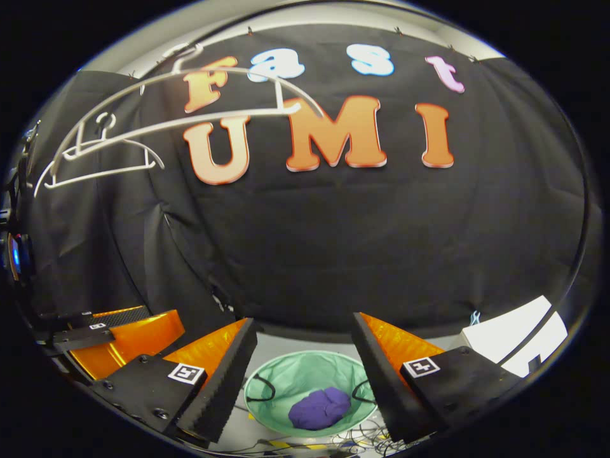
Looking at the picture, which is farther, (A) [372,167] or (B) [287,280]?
(B) [287,280]

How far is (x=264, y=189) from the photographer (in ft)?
2.582

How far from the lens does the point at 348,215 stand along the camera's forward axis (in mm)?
795

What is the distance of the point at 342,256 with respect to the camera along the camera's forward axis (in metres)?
0.857

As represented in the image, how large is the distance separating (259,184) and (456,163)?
852 millimetres

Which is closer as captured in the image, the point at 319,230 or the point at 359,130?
the point at 359,130

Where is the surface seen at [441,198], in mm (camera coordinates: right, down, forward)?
(589, -150, 727)

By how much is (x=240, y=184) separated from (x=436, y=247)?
36.34 inches

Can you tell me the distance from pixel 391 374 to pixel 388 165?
784mm

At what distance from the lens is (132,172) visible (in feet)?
2.155

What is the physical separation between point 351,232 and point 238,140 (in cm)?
61.9

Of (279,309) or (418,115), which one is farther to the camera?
(279,309)

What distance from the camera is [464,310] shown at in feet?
2.943

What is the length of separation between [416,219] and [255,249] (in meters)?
0.716

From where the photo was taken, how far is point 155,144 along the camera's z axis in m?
0.666

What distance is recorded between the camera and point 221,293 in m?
1.068

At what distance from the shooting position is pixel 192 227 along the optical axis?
0.915m

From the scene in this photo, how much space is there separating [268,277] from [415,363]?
0.917 m

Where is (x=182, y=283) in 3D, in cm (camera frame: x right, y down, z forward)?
(-64.2, 32.2, 90.0)

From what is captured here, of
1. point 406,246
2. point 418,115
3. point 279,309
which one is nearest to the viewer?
point 418,115

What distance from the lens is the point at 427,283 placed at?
34.05 inches

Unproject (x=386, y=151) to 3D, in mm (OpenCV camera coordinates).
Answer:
(314, -335, 687)

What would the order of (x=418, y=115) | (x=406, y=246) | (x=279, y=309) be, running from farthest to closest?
(x=279, y=309) → (x=406, y=246) → (x=418, y=115)
